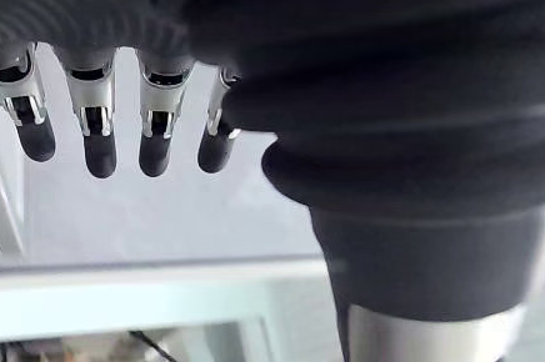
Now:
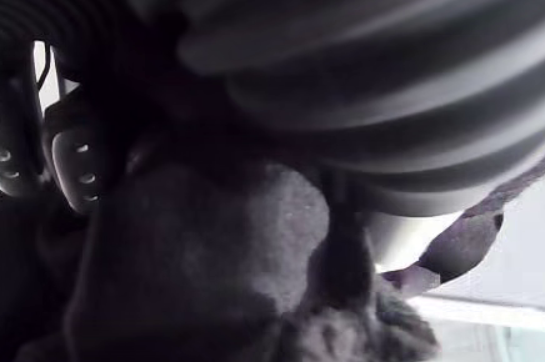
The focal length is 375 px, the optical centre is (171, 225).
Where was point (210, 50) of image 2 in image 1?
moved
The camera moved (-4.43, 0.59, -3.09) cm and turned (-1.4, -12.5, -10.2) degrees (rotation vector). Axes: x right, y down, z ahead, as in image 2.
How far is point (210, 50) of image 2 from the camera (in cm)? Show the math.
In image 1: it moved, so can't triangulate
Depth ≈ 6.1 cm
